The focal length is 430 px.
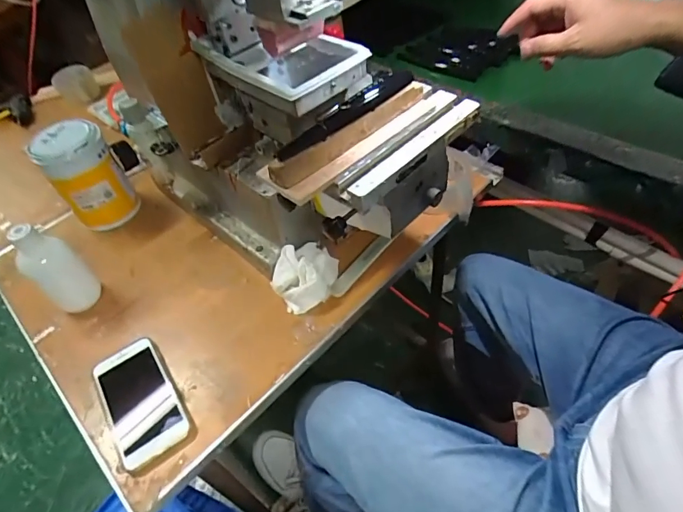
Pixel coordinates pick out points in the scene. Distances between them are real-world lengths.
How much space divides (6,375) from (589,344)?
1.592m

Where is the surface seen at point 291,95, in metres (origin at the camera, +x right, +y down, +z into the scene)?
(-0.052, -0.168, 0.446)

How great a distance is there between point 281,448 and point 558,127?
790mm

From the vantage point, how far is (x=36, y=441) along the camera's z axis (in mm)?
1192

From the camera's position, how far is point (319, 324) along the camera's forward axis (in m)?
0.567

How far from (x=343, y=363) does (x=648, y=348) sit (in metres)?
0.723

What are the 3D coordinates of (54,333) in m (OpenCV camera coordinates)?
(-0.400, 0.108, 0.596)

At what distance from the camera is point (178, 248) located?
2.228 ft

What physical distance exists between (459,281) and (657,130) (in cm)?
44.3

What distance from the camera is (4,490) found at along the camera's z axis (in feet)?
3.680

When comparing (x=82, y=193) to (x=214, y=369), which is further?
(x=82, y=193)

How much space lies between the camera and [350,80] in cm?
50.1

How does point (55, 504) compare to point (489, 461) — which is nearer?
point (489, 461)

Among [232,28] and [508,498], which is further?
[232,28]

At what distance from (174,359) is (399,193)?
0.350m

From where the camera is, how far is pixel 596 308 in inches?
23.24

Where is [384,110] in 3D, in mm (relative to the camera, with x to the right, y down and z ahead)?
(44, -150, 442)

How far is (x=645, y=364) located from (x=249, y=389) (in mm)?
477

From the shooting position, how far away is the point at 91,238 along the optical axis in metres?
0.725

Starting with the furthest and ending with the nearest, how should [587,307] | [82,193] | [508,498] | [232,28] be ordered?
[82,193], [587,307], [232,28], [508,498]

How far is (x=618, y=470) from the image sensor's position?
31.8cm

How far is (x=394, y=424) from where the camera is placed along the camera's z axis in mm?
500

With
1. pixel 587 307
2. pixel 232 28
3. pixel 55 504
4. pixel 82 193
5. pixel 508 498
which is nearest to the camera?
pixel 508 498
